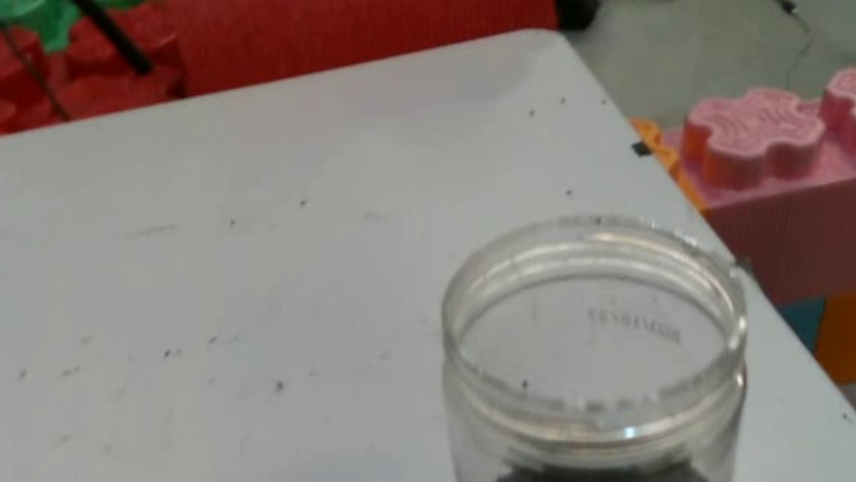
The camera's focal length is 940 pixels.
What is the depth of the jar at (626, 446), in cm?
19.5
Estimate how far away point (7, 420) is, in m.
0.464
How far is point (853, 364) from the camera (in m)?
1.156
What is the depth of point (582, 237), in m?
0.206
